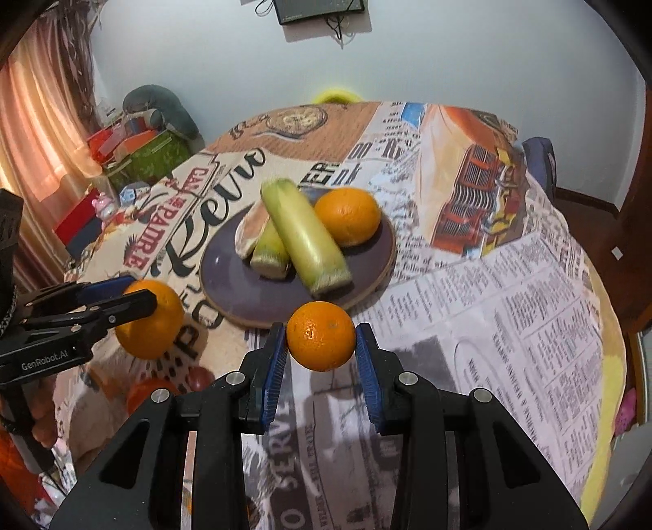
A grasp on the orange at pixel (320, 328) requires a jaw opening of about 30 millimeters.
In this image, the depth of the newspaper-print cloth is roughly 174 millimeters.
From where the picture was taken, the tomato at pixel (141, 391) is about 136 millimeters away.
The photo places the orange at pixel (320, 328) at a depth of 104 millimeters.
